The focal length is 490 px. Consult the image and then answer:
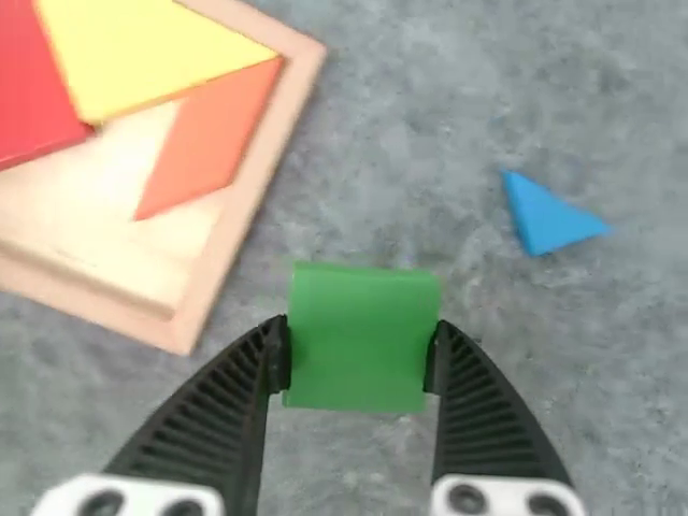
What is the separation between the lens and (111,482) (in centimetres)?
7.3

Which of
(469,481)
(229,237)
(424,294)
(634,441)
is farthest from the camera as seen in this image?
(634,441)

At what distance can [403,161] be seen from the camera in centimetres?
19.3

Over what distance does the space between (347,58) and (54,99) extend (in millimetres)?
106

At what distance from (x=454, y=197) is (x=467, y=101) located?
38 millimetres

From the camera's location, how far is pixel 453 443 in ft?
0.284

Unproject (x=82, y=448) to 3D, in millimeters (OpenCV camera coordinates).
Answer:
(-97, 74, 185)

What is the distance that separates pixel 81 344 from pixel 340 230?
0.350 feet

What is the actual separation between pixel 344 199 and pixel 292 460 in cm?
10.5

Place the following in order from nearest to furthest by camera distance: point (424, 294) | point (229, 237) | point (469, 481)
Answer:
point (469, 481), point (424, 294), point (229, 237)

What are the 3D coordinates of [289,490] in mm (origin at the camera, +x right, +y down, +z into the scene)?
(-19, 93, 192)

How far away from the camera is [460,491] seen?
7.5 centimetres

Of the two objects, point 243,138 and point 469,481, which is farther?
point 243,138

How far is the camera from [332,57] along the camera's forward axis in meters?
0.189

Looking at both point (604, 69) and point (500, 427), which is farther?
point (604, 69)

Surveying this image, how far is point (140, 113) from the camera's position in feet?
0.593

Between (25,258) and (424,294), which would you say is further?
(25,258)

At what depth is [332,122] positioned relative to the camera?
19.0 centimetres

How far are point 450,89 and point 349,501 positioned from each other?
168mm

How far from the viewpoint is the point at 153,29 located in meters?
0.171

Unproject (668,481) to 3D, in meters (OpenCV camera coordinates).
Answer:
(0.142, 0.099, 0.210)

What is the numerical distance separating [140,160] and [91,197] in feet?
0.074

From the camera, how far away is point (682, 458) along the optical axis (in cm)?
21.0
